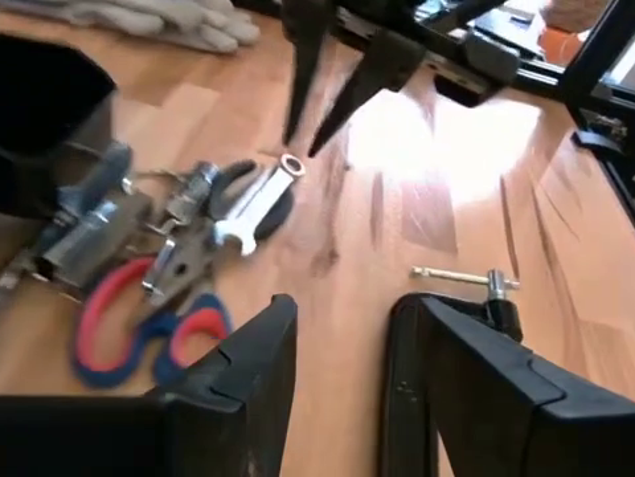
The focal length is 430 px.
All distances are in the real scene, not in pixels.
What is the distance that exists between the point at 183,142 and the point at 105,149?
0.280 feet

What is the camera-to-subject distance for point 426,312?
9.6 cm

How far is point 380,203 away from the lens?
33.8 centimetres

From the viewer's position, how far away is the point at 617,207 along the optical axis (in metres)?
0.416

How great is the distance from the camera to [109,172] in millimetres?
272

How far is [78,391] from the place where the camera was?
191 millimetres

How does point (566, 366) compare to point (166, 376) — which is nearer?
point (166, 376)

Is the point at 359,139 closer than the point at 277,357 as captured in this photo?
No

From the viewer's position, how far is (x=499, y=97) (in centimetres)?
54.7

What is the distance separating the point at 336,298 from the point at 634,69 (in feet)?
9.366

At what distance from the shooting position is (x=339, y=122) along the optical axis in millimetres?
255

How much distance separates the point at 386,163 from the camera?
1.249 ft

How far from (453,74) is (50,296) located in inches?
10.07

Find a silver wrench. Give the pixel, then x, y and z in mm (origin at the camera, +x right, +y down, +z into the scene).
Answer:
(257,206), at (-40, -21, 282)

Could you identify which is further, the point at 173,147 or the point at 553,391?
the point at 173,147

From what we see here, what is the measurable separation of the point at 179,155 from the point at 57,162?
4.90 inches

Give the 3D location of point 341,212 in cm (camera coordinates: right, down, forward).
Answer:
(1.8, -1.9, 31.9)

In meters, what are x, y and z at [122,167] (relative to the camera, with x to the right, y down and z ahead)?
(-0.132, -0.048, 0.285)
